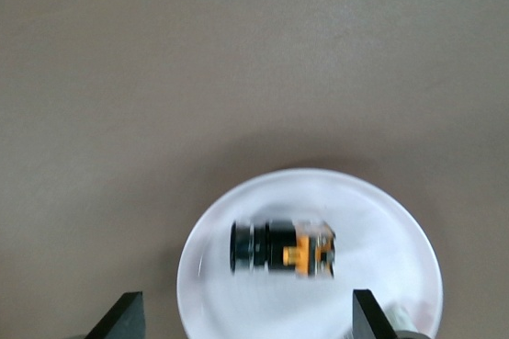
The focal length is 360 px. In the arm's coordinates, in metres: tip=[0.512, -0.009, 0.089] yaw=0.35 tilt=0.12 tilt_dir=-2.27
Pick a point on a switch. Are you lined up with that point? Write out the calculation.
Switch: pixel (284, 247)
Spot straight below the gripper: (264, 241)
Offset right in the picture ≈ 0.014 m
Offset up in the picture ≈ -0.003 m
Picture right, in the arm's axes = (cos(yaw), sin(yaw)) = (cos(0.35), sin(0.35)) = (0.939, 0.343)
Picture up, in the arm's axes = (-sin(yaw), cos(yaw)) = (-0.343, 0.939)
Move = offset right · picture right + offset up · picture up = 0.014 · (0.939, 0.343) + (-0.003) · (-0.343, 0.939) = (0.014, 0.002) m
Target = tip + move = (0.512, -0.009) + (0.014, 0.002) = (0.526, -0.007) m
Distance to move = √(0.014² + 0.002²) = 0.014 m
Lined up (within 0.02 m)? 0.014 < 0.02, so yes
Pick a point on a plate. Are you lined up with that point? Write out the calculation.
Plate: pixel (250, 313)
Spot straight below the gripper: (264, 241)
Offset right in the picture ≈ -0.015 m
Offset up in the picture ≈ -0.073 m
Picture right, in the arm's axes = (cos(yaw), sin(yaw)) = (cos(0.35), sin(0.35)) = (0.939, 0.343)
Picture up, in the arm's axes = (-sin(yaw), cos(yaw)) = (-0.343, 0.939)
Move = offset right · picture right + offset up · picture up = -0.015 · (0.939, 0.343) + (-0.073) · (-0.343, 0.939) = (0.011, -0.074) m
Target = tip + move = (0.512, -0.009) + (0.011, -0.074) = (0.523, -0.083) m
Distance to move = √(0.011² + (-0.074)²) = 0.075 m
Lined up (within 0.02 m)? 0.075 ≥ 0.02, so no
